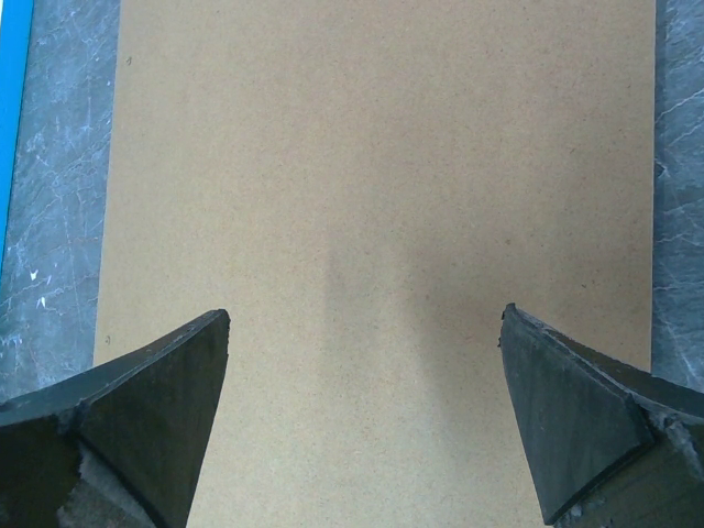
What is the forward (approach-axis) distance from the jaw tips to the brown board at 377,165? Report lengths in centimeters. 8.7 cm.
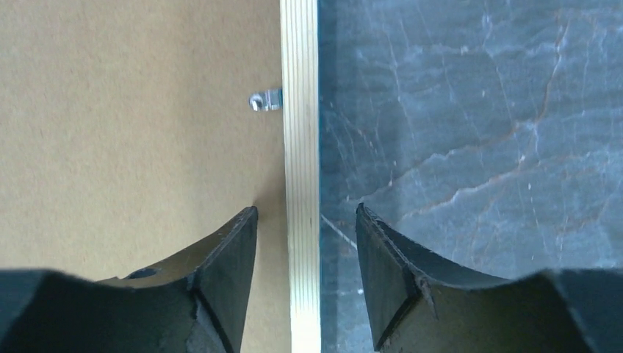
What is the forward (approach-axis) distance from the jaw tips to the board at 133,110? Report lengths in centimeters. 3.9 cm.
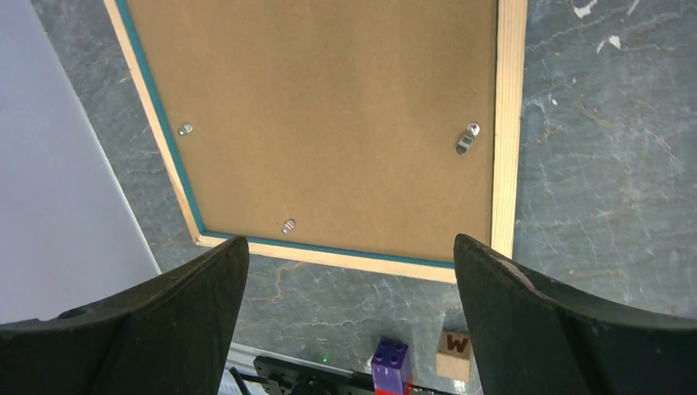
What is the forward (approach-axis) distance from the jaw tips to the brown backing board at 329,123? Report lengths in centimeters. 15.4 cm.
